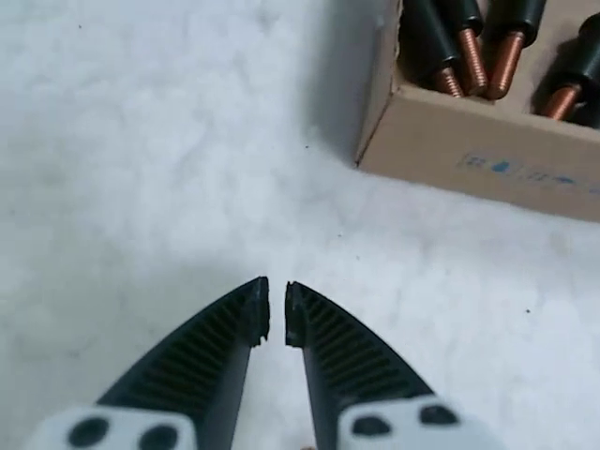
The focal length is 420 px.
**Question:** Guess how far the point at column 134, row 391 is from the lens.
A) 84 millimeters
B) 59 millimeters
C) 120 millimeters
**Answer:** A

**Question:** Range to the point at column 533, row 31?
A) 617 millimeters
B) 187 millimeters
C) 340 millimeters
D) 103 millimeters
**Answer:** B

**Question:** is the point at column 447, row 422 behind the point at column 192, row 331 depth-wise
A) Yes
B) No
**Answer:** B

